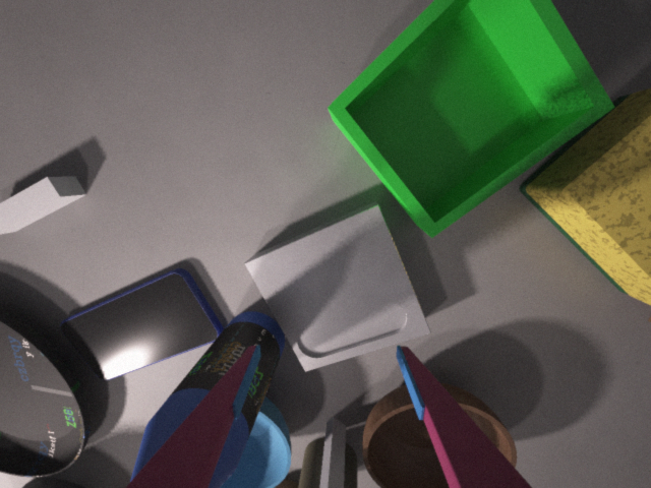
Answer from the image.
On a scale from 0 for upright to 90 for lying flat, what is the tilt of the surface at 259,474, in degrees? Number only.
23
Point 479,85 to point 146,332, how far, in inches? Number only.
12.0
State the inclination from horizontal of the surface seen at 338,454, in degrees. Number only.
90
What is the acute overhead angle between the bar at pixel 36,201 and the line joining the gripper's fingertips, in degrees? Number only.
22
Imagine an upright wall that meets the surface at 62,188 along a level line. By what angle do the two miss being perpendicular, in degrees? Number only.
89
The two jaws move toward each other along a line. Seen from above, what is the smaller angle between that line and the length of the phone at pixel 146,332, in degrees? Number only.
24
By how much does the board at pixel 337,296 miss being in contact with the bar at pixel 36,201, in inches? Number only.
5.5
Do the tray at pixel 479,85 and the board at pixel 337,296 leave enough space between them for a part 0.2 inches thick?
Yes.
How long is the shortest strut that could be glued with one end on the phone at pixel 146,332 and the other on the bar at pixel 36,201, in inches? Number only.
3.2
